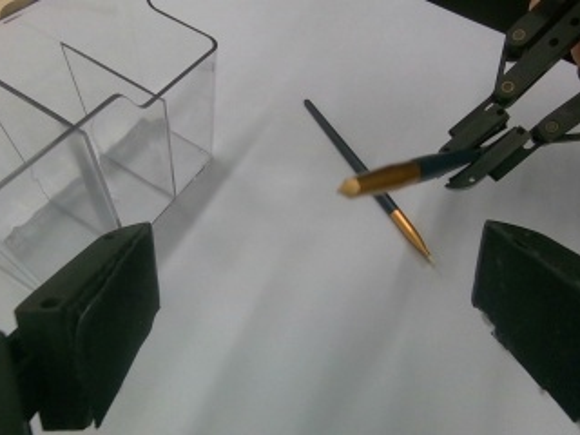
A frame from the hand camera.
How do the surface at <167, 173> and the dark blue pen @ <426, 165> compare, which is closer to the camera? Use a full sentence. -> In the comparison between the surface at <167, 173> and the dark blue pen @ <426, 165>, the closer to the camera is the dark blue pen @ <426, 165>.
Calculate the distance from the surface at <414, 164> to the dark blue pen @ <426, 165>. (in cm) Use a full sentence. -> A string stretched from the surface at <414, 164> to the dark blue pen @ <426, 165> would measure 0.9 cm.
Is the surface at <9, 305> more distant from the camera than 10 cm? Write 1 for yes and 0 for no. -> 1
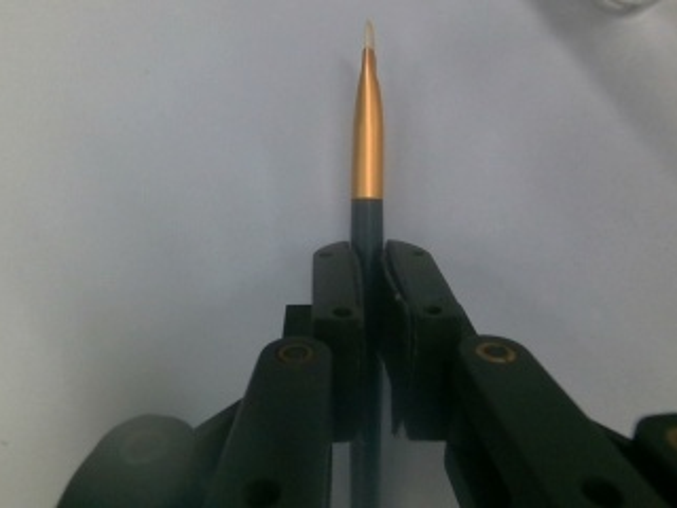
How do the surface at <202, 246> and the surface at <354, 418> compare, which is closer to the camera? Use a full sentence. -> In the comparison between the surface at <202, 246> and the surface at <354, 418>, the closer to the camera is the surface at <354, 418>.
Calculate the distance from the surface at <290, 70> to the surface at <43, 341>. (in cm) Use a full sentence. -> A string stretched from the surface at <290, 70> to the surface at <43, 341> would measure 9.7 cm.
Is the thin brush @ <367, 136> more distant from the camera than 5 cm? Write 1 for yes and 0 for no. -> 1
